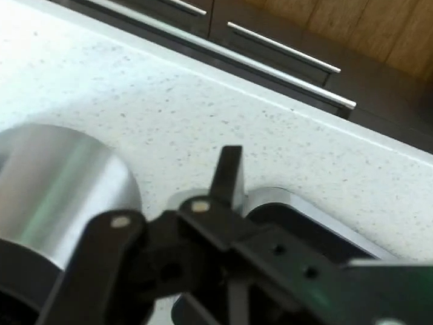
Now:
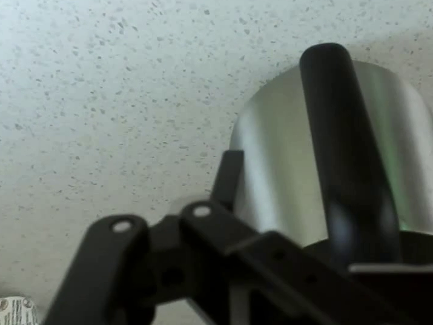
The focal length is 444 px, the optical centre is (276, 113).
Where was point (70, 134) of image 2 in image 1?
out of view
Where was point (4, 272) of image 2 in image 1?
out of view
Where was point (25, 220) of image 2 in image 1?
out of view
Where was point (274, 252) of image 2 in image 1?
on the gripper
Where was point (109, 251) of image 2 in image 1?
on the gripper
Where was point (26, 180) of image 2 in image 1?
out of view
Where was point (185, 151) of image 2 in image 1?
out of view
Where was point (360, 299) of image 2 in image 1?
on the gripper
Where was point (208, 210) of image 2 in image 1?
on the gripper
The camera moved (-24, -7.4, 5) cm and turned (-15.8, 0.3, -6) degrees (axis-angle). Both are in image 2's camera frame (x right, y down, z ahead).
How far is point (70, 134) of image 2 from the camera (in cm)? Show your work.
In image 1: out of view, so can't triangulate
Depth by eye ~ 33.6 cm
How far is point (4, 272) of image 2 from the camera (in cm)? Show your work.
In image 1: out of view, so can't triangulate
Depth by eye ~ 44.3 cm
